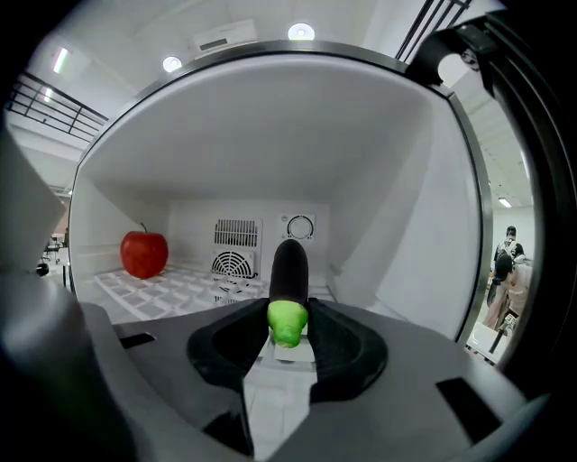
**Question:** Point 293,230 — depth?
**Answer:** 9.2 inches

**Question:** How far from the camera would you say point 312,204 is?
**Answer:** 9.0 inches

**Question:** I need to know which of the fan vent at pixel 238,249 and the eggplant at pixel 289,271 is farther from the camera.
**Answer:** the fan vent

**Question:** Distance of point 192,243 from camera < 20 inches?
**Answer:** yes

**Question:** From where the camera sits, does the dial at pixel 298,226 lie nearer than point 387,155?
**Answer:** no

**Question:** Distance from camera: which is greater, point 242,173 or point 315,277?
**Answer:** point 315,277

